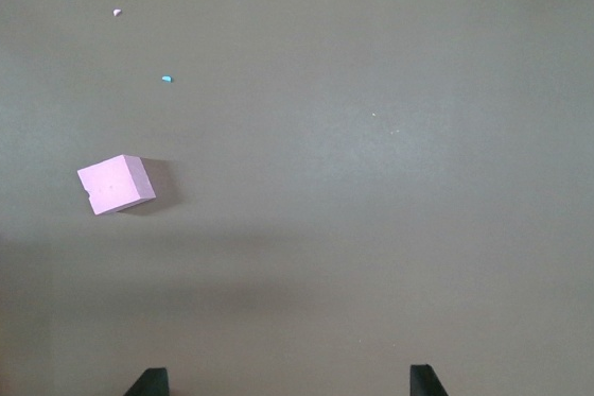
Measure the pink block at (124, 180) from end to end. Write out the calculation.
Real size ~ 7.2 cm
Edge pixels: (89, 193), (145, 173)
Apparent size = sqrt((145 - 89)**2 + (193 - 173)**2) = 59 px
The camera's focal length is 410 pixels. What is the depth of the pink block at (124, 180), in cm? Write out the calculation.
Distance from the camera = focal length * real size / apparent size = 410 * 7.2 / 59 = 50.0 cm
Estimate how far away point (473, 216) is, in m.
0.592
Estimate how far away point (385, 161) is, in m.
0.580
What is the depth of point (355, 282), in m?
0.596
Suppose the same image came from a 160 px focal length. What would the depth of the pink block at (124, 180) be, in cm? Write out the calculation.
Distance from the camera = focal length * real size / apparent size = 160 * 7.2 / 59 = 19.5 cm
